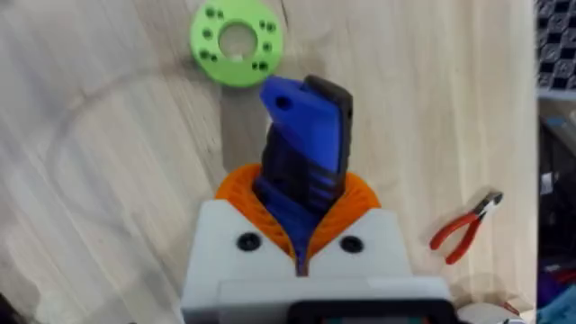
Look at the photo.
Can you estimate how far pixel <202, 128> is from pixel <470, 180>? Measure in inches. 15.1in
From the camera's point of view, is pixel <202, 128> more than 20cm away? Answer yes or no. Yes
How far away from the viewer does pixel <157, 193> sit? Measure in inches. 14.2in
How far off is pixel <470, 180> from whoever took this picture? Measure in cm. 48.0cm
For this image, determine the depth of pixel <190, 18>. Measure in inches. 12.6in
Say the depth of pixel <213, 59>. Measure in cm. 32.3cm
